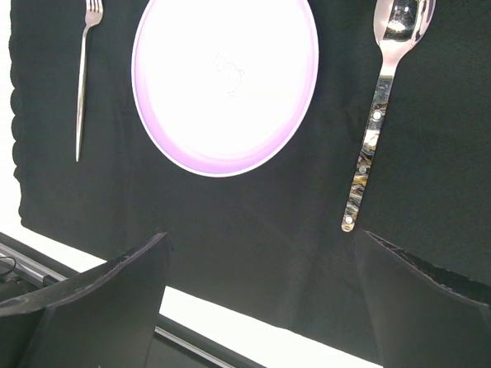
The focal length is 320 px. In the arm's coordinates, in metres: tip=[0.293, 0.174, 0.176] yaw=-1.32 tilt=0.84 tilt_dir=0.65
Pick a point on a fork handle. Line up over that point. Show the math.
Fork handle: pixel (85, 33)
Going straight down, the gripper lands at: (336, 199)
Gap right in the picture ~ -0.321 m
Gap up in the picture ~ 0.198 m
Picture right, in the arm's axes = (cos(yaw), sin(yaw)) = (cos(-1.32), sin(-1.32)) = (0.248, -0.969)
Picture up, in the arm's axes = (-sin(yaw), cos(yaw)) = (0.969, 0.248)
Move = gap right * picture right + gap up * picture up = -0.321 * (0.248, -0.969) + 0.198 * (0.969, 0.248) = (0.112, 0.360) m
Target = tip + move = (0.293, 0.174) + (0.112, 0.360) = (0.405, 0.534) m
Distance to move = sqrt(0.112**2 + 0.360**2) = 0.377 m
Already lined up (within 0.02 m)? 0.377 >= 0.02, so no
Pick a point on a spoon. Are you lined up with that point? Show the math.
Spoon: pixel (402, 21)
Going straight down, the gripper lands at: (336, 199)
Gap right in the picture ~ 0.051 m
Gap up in the picture ~ 0.150 m
Picture right, in the arm's axes = (cos(yaw), sin(yaw)) = (cos(-1.32), sin(-1.32)) = (0.248, -0.969)
Picture up, in the arm's axes = (-sin(yaw), cos(yaw)) = (0.969, 0.248)
Move = gap right * picture right + gap up * picture up = 0.051 * (0.248, -0.969) + 0.150 * (0.969, 0.248) = (0.158, -0.012) m
Target = tip + move = (0.293, 0.174) + (0.158, -0.012) = (0.451, 0.162) m
Distance to move = sqrt(0.158**2 + (-0.012)**2) = 0.158 m
Lined up (within 0.02 m)? 0.158 >= 0.02, so no
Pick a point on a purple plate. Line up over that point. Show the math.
Purple plate: pixel (224, 69)
Going straight down, the gripper lands at: (336, 199)
Gap right in the picture ~ -0.116 m
Gap up in the picture ~ 0.130 m
Picture right, in the arm's axes = (cos(yaw), sin(yaw)) = (cos(-1.32), sin(-1.32)) = (0.248, -0.969)
Picture up, in the arm's axes = (-sin(yaw), cos(yaw)) = (0.969, 0.248)
Move = gap right * picture right + gap up * picture up = -0.116 * (0.248, -0.969) + 0.130 * (0.969, 0.248) = (0.097, 0.145) m
Target = tip + move = (0.293, 0.174) + (0.097, 0.145) = (0.390, 0.319) m
Distance to move = sqrt(0.097**2 + 0.145**2) = 0.174 m
Already lined up (within 0.02 m)? 0.174 >= 0.02, so no
